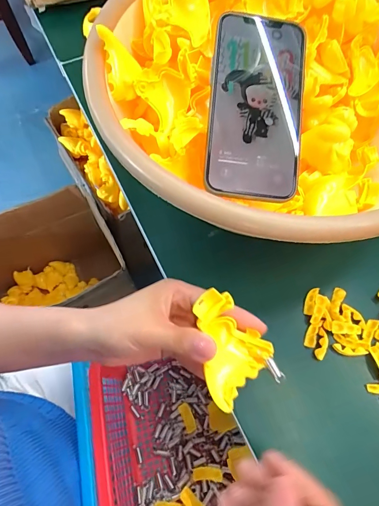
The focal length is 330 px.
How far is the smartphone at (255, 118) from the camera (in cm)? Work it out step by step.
Edge pixels: (263, 16), (249, 198)
Real size across the line of sight ~ 15.3 cm
Size in the image = sqrt((263 - 249)**2 + (198 - 16)**2) = 183 px
Distance from the camera = focal length * real size / size in the image = 330 * 15.3 / 183 = 27.6 cm
